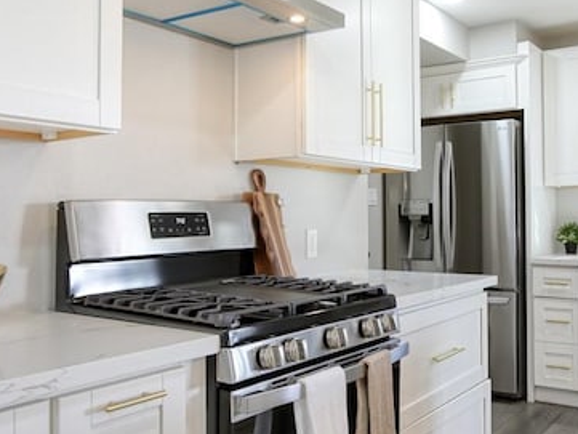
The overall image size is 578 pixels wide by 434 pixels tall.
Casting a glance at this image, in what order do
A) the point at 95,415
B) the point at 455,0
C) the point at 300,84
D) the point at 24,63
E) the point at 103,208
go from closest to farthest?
the point at 95,415
the point at 24,63
the point at 103,208
the point at 300,84
the point at 455,0

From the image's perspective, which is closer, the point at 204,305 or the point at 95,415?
the point at 95,415

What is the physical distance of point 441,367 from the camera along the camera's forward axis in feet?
7.89

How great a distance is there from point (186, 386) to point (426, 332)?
1.15m

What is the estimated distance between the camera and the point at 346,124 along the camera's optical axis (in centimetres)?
250

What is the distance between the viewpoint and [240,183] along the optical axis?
2.47 meters

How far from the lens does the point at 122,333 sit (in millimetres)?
1438

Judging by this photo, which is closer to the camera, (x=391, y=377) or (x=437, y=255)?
(x=391, y=377)

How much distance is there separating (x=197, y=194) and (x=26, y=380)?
4.10 ft

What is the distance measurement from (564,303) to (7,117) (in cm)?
357

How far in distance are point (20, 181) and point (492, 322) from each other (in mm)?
3256

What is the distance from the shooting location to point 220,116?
2.39 m

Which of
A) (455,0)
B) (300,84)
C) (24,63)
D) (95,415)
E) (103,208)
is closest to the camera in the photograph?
(95,415)

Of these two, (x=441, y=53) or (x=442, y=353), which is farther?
(x=441, y=53)

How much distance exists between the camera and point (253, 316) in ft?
5.14

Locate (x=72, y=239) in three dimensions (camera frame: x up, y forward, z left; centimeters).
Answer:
(-6, 176, 59)

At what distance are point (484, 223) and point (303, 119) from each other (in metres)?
2.28

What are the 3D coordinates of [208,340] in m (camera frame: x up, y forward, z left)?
(-0.27, 1.41, 0.17)

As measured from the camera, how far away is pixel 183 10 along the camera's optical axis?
2008 mm

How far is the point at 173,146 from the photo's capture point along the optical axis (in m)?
2.19

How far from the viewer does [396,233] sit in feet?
14.7

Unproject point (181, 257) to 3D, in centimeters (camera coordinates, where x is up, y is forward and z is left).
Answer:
(-13, 211, 35)

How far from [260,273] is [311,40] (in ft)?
2.87
